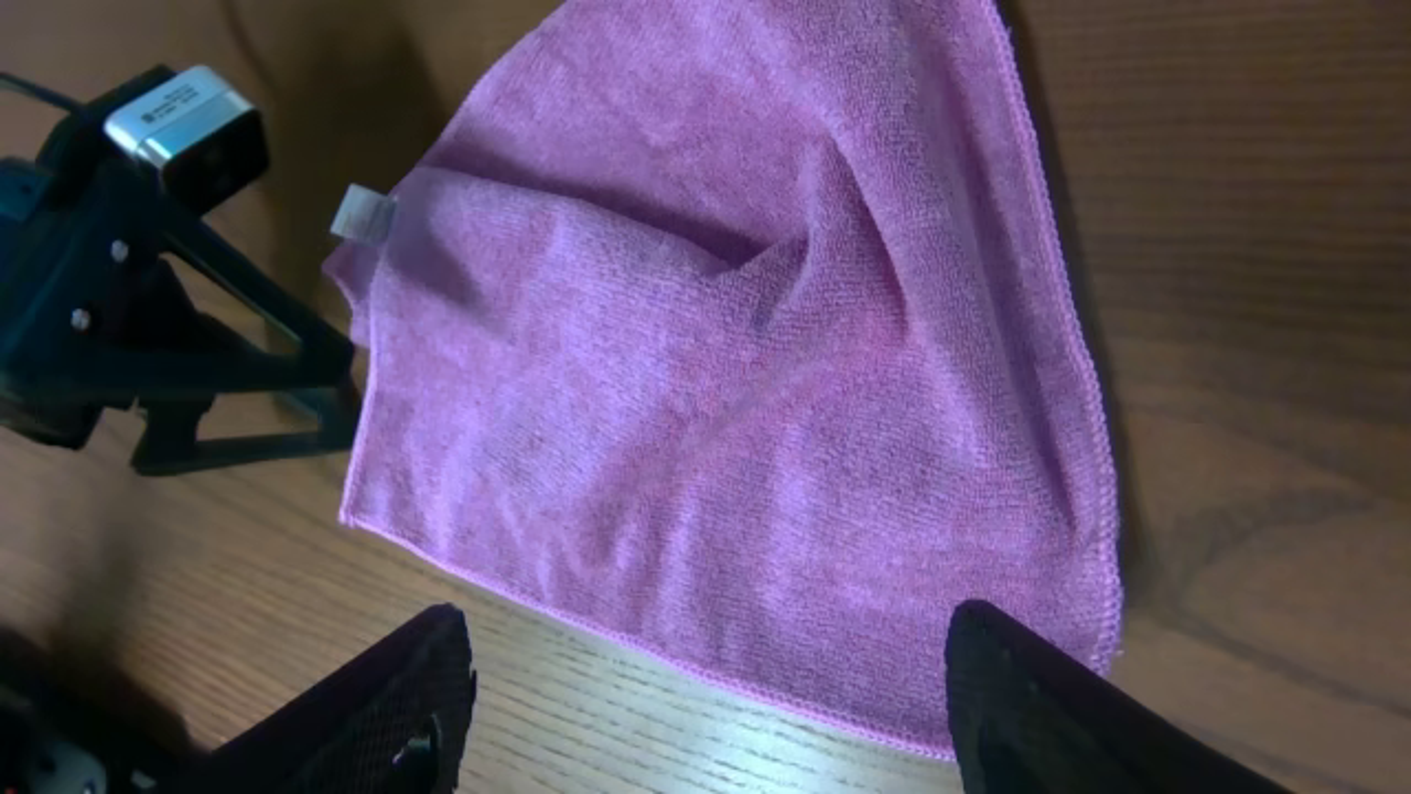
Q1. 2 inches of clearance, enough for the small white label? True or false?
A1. true

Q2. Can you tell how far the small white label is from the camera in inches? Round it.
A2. I'd estimate 11 inches.

